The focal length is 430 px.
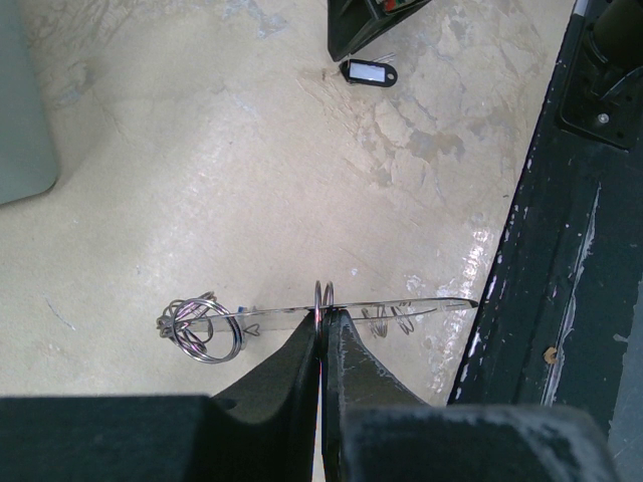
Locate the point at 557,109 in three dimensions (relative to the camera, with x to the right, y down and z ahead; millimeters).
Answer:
(205, -114, 360)

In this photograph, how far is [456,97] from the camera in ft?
1.195

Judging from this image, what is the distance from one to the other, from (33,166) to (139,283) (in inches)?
3.95

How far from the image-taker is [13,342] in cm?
29.6

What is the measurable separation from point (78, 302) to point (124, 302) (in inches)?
1.17

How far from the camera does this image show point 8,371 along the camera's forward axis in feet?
0.954

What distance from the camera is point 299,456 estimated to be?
0.074 meters

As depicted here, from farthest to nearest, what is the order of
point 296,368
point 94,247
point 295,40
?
1. point 295,40
2. point 94,247
3. point 296,368

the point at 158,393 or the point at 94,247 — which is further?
the point at 94,247

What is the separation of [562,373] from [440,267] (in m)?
0.114

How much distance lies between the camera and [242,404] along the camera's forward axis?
7.2cm

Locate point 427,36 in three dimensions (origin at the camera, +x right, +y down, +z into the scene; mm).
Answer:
(95, -183, 381)

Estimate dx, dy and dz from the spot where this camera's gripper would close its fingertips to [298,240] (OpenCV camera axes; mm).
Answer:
(-19, -26, 175)

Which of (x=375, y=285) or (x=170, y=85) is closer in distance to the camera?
(x=375, y=285)

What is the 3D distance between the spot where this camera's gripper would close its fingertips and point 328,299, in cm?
16.2

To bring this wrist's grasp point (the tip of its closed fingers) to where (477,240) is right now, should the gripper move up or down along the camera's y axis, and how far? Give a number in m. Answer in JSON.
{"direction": "up", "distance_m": 0.026}

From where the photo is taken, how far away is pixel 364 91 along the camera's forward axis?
36.2 cm

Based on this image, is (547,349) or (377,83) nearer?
(547,349)

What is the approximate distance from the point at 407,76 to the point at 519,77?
0.340ft

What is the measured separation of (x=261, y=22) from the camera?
37.7 centimetres

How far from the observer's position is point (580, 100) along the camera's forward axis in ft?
1.175

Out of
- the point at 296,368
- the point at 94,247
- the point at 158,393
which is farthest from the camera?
the point at 94,247

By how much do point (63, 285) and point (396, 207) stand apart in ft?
0.798

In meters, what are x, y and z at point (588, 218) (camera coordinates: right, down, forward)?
(0.215, -0.018, 0.331)

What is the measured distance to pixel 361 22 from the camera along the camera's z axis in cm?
30.3

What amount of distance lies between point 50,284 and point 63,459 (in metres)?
0.322

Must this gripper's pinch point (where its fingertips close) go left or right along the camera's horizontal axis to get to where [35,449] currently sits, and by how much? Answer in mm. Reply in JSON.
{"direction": "left", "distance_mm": 24}
